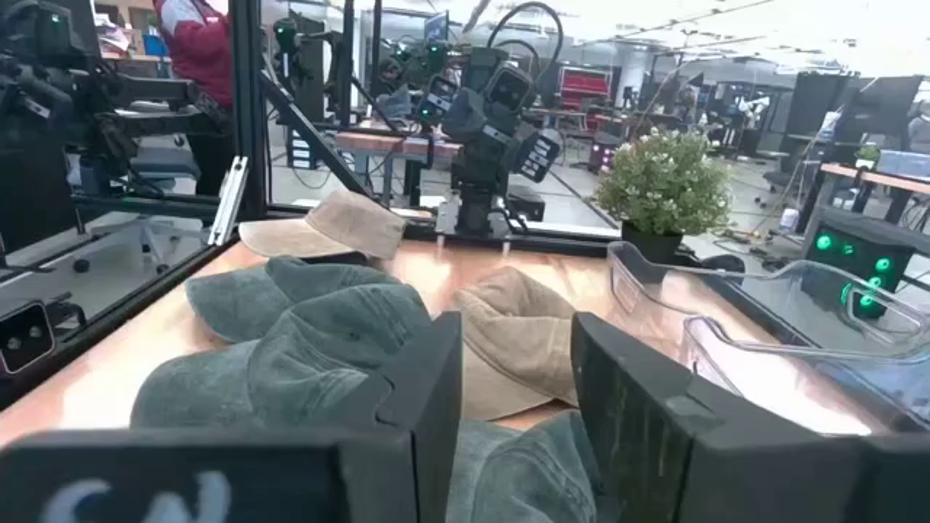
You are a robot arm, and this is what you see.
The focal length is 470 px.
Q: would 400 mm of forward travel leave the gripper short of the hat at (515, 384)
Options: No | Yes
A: No
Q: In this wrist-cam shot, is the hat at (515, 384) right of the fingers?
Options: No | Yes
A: Yes
